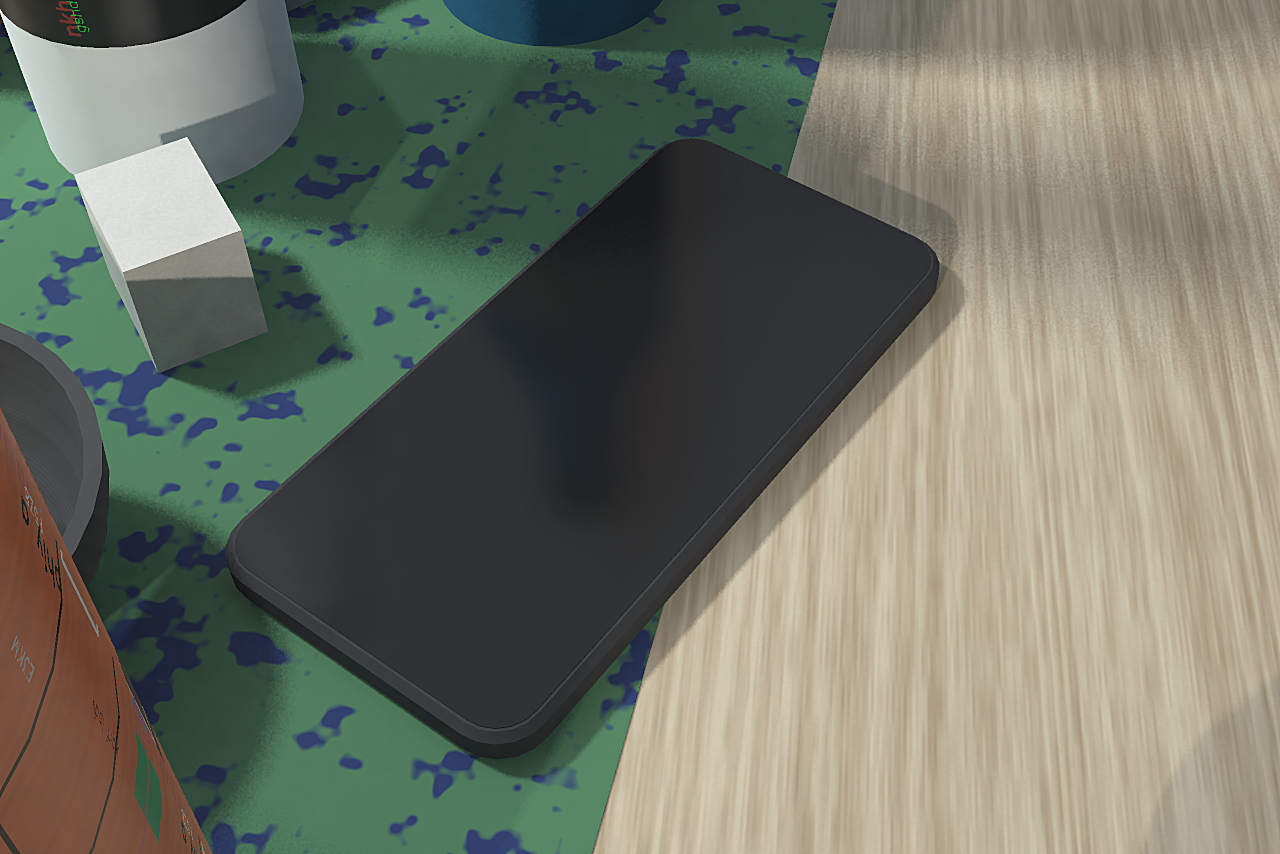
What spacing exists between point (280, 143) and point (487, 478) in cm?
11.9

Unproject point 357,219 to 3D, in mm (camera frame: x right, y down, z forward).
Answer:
(-62, -46, 357)

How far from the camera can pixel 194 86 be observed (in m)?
0.345

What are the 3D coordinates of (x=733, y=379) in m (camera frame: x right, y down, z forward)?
(0.018, -0.009, 0.314)

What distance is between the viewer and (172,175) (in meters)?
0.324

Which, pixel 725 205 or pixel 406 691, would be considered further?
pixel 725 205

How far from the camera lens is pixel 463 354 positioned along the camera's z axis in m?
0.319

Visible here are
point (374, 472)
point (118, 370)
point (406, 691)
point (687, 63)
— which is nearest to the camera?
point (406, 691)

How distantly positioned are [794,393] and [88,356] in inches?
5.69

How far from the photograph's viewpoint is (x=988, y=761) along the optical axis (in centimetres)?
27.0

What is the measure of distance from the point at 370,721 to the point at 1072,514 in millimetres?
134

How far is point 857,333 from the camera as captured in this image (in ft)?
1.056

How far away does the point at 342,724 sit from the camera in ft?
0.902

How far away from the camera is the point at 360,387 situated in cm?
32.5

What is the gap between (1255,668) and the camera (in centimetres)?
28.1

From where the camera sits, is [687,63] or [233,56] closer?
[233,56]

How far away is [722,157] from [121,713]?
0.761 feet
